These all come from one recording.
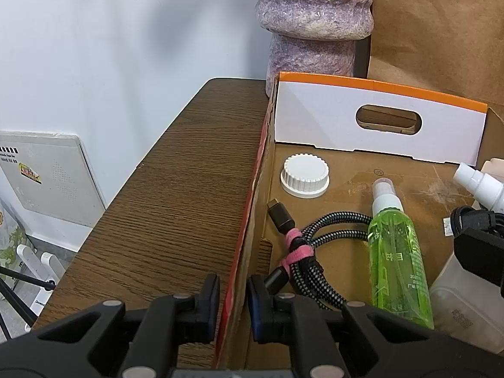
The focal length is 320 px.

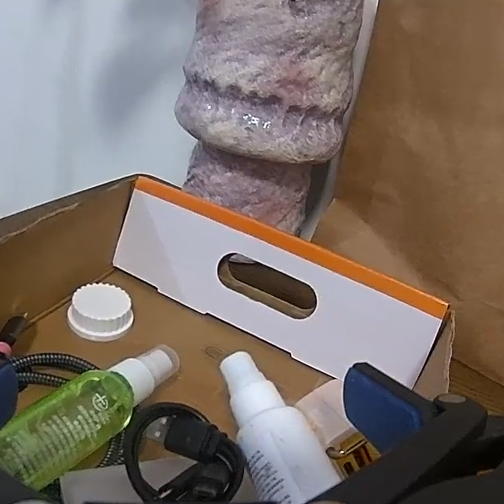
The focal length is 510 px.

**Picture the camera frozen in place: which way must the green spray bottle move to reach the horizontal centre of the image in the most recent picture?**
right

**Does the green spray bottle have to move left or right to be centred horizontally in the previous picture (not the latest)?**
left

